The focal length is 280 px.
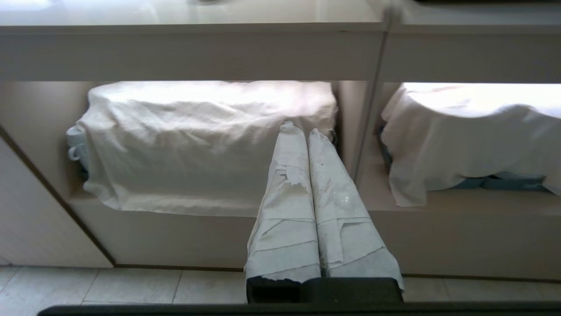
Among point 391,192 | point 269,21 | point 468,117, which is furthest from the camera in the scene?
point 391,192

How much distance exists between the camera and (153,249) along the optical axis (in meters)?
0.985

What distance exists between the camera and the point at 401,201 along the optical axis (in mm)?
808

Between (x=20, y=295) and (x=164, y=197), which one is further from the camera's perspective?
(x=20, y=295)

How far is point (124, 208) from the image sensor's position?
32.35 inches

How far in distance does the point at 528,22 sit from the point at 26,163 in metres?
1.086

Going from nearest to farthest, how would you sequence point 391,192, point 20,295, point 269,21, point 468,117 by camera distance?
point 269,21 < point 468,117 < point 391,192 < point 20,295

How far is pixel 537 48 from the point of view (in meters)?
0.466

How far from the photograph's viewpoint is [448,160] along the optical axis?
75.9cm

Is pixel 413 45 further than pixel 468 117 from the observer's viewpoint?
No

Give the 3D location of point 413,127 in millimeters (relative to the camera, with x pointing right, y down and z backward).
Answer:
(356, -86, -770)

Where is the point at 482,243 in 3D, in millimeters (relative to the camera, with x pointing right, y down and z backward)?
(627, 265, -882)

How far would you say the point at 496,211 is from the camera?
2.580 ft

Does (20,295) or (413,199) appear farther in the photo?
(20,295)

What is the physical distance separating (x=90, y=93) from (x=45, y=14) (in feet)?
1.274

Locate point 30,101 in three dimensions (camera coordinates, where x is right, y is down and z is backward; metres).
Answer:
(-0.627, -0.143, -0.707)

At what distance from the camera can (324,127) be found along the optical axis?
0.765 meters

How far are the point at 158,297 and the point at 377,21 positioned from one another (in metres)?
1.097

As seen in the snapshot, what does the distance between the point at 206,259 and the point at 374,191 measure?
0.636 metres

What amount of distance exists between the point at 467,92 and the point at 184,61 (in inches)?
27.76

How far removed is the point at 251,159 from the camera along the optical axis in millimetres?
782

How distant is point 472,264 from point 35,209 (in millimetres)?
1405

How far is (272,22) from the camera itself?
462mm
